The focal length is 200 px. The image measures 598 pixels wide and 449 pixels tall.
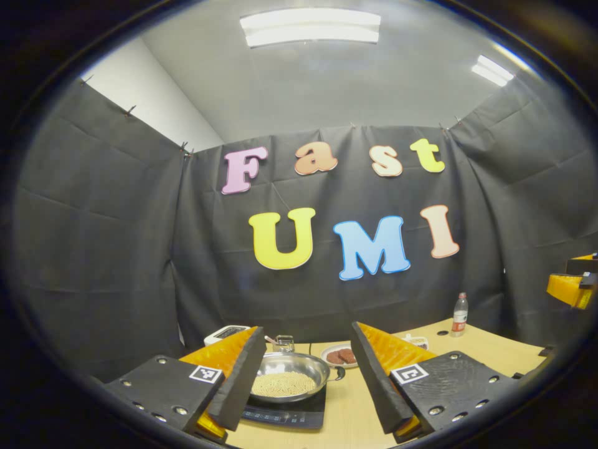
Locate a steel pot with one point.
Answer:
(291, 380)

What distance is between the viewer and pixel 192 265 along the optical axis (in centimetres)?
99.3

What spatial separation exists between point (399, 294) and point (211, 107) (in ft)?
9.20

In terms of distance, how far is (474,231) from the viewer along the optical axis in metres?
0.79

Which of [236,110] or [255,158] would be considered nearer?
[255,158]

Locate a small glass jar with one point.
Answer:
[284,342]

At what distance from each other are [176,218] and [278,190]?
2.206ft

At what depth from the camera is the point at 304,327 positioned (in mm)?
881

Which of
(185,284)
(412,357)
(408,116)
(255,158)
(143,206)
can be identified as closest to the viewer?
(412,357)

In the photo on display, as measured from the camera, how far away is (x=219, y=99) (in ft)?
5.92

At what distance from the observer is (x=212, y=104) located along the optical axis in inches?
73.12

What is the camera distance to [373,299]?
86.9 centimetres

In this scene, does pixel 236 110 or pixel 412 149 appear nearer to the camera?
pixel 412 149

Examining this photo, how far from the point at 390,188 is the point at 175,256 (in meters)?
1.32

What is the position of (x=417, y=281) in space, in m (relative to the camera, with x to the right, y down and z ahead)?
(0.594, 0.326, 0.842)

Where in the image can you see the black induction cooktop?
(284,413)

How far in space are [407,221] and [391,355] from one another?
1004 millimetres

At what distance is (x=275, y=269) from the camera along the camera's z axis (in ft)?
3.17

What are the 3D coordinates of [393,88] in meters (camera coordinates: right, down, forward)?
(1.053, -1.802, 1.585)

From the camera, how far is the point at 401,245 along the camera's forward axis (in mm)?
912
